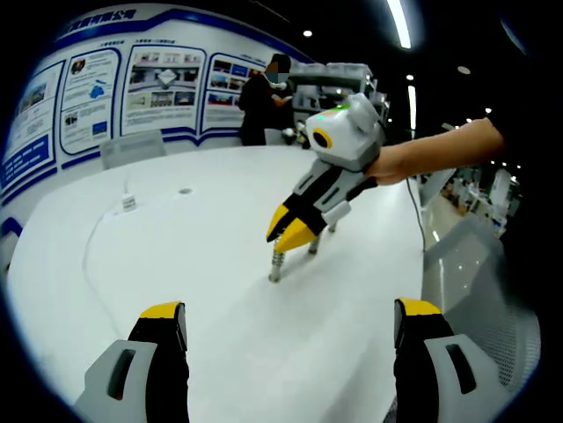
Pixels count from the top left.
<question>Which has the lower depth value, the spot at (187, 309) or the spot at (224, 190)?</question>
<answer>the spot at (187, 309)</answer>
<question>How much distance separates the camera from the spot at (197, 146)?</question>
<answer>202.8cm</answer>
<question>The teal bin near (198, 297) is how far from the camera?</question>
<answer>no teal bin in view</answer>
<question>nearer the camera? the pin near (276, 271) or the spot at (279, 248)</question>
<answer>the spot at (279, 248)</answer>
